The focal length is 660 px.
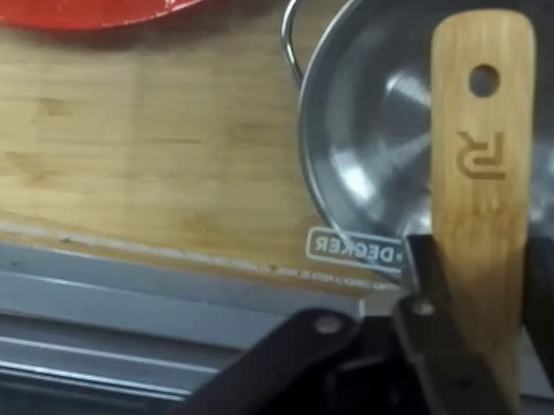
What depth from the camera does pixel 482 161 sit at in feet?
0.501

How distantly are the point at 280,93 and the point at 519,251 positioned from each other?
0.489ft

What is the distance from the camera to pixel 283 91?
0.914 feet

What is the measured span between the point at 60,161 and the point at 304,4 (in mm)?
124

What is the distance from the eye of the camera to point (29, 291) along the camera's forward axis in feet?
0.762

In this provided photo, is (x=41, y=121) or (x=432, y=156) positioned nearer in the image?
(x=432, y=156)

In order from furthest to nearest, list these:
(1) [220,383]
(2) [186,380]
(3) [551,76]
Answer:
(3) [551,76] → (2) [186,380] → (1) [220,383]

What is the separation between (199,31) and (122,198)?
0.079 m

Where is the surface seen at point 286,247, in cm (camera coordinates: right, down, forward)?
(0.5, 1.7, 29.0)

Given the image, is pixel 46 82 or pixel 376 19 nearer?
pixel 376 19

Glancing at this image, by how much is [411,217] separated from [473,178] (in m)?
0.101

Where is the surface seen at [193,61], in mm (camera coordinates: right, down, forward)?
(-34, -61, 282)

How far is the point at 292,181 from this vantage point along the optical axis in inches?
11.23

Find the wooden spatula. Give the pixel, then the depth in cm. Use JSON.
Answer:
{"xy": [484, 127], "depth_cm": 15.1}

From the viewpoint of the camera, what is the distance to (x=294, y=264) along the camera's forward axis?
290mm

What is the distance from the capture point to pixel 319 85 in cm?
24.0

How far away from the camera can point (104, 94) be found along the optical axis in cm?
29.0

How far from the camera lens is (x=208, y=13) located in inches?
10.92
